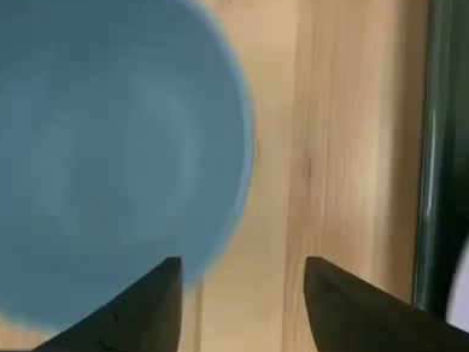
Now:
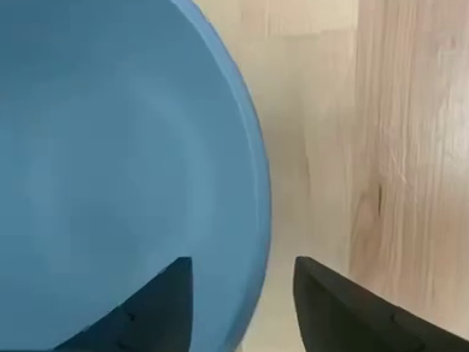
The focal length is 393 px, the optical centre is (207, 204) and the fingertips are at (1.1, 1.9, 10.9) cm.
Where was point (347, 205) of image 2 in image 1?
[286, 176]
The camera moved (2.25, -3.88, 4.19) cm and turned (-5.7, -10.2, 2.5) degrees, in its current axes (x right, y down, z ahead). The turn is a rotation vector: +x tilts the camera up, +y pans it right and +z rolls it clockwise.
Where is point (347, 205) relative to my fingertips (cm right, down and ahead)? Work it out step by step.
In image 1: (286, 176)
Lens distortion: small
With the camera's turn undone = (286, 176) rotated by (5.7, 10.2, -2.5) degrees = (362, 128)
Parallax in y = 128 - 205 = -77 px
Pixels from centre = 128 - 204 = -76 px
Depth = (focal length * move down - pixels from centre * move ahead) / parallax = (393 * (-3.88) - (-76) * 4.19) / (-77) = (-1524.84 - (-318.44)) / (-77) = -1206.4 / (-77) = 15.7 cm
Right of the camera = (x - centre x) * depth / focal length = (347 - 207) * 15.7 / 393 = 5.6 cm
Down from the camera = (y - centre y) * depth / focal length = (205 - 204) * 15.7 / 393 = 0.0 cm
Offset = (right, down, depth) - fingertips = (5.6, 0.0, 15.7) - (1.1, 1.9, 10.9) = (4.5, -1.9, 4.8) cm
If I closed now, would that point be between the fingertips? no
